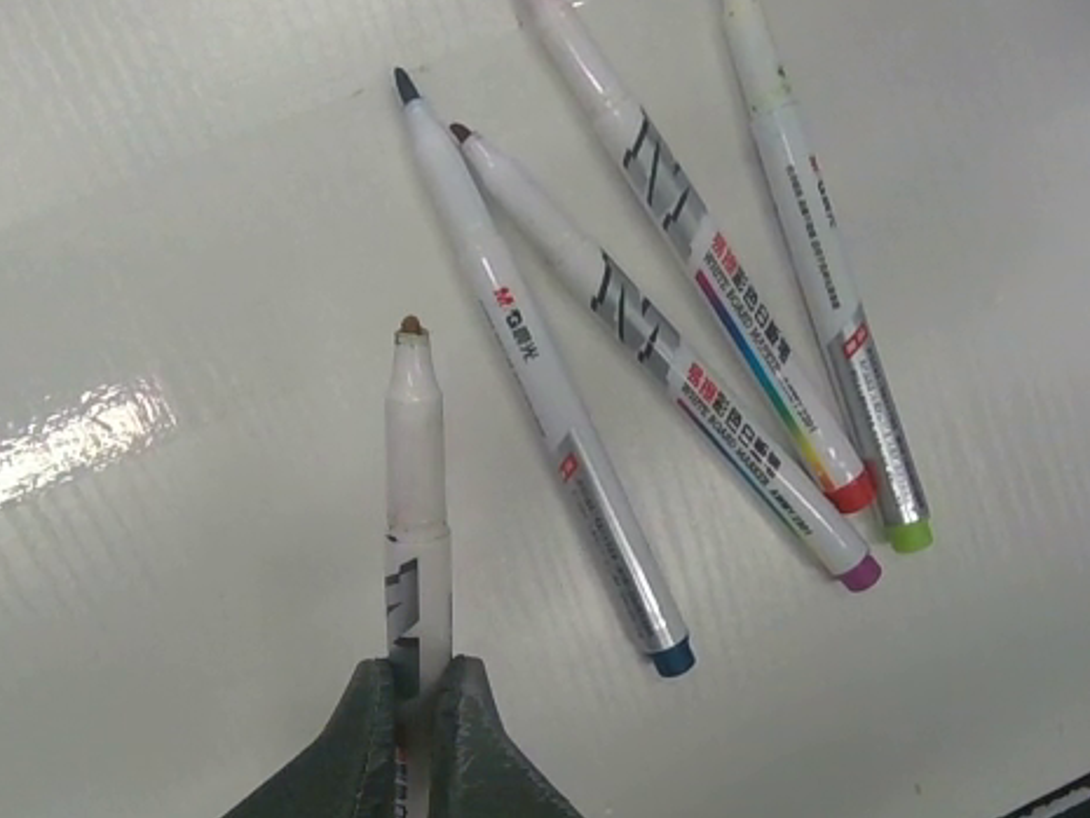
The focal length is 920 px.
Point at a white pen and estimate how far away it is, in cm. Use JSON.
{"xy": [582, 460], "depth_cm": 18.6}
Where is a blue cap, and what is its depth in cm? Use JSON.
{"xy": [676, 659], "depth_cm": 19.6}
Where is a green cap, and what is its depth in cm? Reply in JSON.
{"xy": [910, 540], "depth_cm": 20.2}
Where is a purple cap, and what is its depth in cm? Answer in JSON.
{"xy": [868, 570], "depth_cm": 20.0}
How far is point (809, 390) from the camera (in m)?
0.191
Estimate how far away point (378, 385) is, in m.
0.184
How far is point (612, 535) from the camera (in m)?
0.189
